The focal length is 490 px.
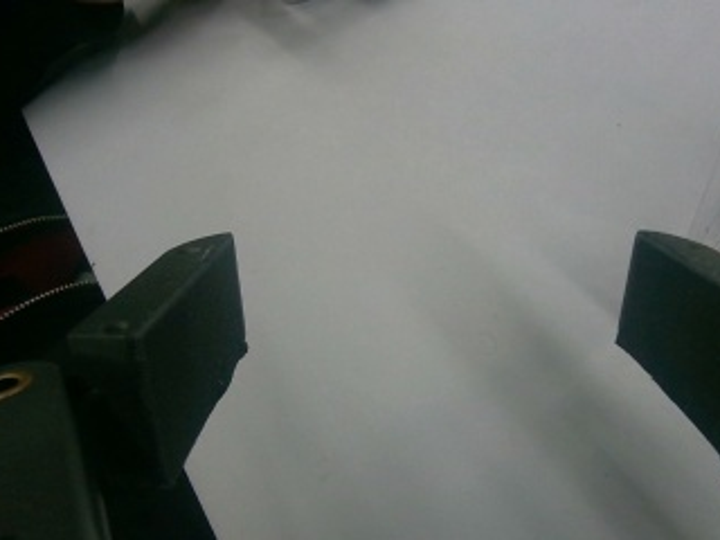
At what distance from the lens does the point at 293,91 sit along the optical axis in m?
0.232

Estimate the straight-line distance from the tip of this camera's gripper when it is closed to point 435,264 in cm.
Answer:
5.4

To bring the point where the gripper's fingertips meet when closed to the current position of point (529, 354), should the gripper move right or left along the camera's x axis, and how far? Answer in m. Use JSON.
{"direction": "right", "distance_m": 0.032}

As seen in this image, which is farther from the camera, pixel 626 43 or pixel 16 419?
pixel 626 43

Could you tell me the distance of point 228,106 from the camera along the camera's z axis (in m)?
0.245

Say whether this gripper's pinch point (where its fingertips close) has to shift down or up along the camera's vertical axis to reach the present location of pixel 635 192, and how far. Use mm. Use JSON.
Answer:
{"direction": "up", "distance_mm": 31}

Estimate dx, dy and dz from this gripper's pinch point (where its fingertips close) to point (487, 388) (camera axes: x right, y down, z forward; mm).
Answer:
(20, 28, 29)

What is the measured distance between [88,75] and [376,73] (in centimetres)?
19.6

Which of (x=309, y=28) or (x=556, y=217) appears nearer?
(x=556, y=217)

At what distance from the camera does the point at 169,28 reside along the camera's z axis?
0.298m

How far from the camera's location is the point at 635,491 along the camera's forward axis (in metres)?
0.116

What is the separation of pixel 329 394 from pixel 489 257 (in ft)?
0.224

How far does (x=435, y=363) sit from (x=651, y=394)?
0.197 feet

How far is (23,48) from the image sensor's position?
0.304 meters

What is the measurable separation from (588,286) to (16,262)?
28.3 cm

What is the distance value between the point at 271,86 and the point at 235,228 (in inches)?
3.10

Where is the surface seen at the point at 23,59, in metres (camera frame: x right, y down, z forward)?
(-0.201, -0.126, 0.307)

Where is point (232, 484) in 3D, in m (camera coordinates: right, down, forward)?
(-0.040, 0.068, 0.158)

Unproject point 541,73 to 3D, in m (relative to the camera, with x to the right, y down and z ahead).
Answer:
(0.070, -0.076, 0.183)

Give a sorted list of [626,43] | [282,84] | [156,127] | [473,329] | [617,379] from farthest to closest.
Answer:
[156,127], [282,84], [626,43], [473,329], [617,379]

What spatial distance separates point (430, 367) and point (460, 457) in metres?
0.027

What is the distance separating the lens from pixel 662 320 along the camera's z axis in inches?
3.34

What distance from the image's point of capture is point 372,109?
0.681 feet

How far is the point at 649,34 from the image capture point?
6.79 inches

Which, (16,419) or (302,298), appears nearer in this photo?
(16,419)

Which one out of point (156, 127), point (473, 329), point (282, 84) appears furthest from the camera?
point (156, 127)

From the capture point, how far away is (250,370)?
0.174 metres
